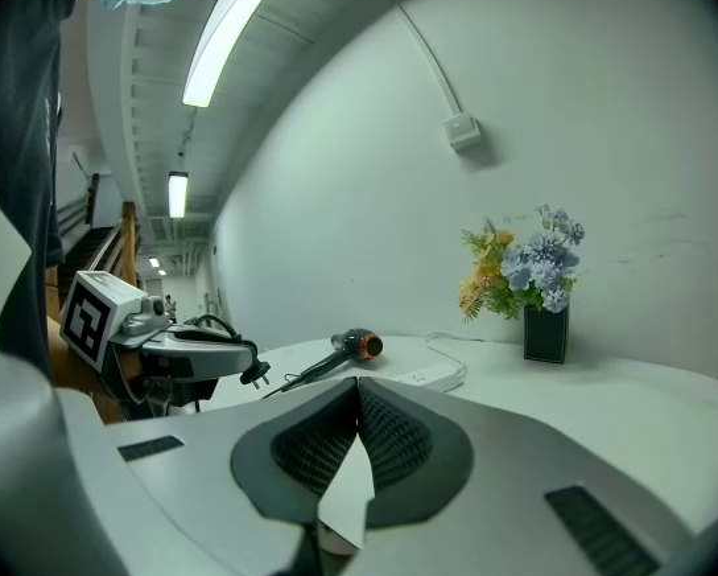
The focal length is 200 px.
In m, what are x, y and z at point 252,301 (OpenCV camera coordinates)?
(-1.047, 0.144, 1.832)

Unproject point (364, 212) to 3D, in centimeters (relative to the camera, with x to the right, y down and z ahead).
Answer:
(2.4, -30.3, 76.3)

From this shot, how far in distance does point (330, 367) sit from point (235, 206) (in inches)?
90.88

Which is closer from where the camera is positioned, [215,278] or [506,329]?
[506,329]

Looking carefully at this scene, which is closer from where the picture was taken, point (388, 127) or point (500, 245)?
point (500, 245)

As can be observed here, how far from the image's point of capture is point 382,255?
0.739 meters

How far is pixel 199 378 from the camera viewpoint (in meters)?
0.143

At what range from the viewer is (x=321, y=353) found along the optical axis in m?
0.688

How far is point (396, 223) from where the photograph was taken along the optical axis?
2.221 feet

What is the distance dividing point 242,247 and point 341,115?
1651 mm

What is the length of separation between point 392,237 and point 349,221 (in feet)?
0.768

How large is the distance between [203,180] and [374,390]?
3.524m

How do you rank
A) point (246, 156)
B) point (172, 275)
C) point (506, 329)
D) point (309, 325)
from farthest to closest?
point (172, 275), point (246, 156), point (309, 325), point (506, 329)

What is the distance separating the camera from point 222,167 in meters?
2.136

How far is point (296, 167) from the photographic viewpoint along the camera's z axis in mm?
1061

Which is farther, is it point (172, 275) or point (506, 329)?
point (172, 275)

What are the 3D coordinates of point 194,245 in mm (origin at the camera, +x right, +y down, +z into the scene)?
(-3717, -933, 3690)

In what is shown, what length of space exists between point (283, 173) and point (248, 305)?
1392 mm

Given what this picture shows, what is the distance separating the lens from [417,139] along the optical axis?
0.563 metres

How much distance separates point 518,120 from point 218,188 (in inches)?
142.59

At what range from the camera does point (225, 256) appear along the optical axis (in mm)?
2522

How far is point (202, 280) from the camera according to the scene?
12.782 feet

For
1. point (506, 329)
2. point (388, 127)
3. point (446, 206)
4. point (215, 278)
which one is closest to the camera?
point (506, 329)
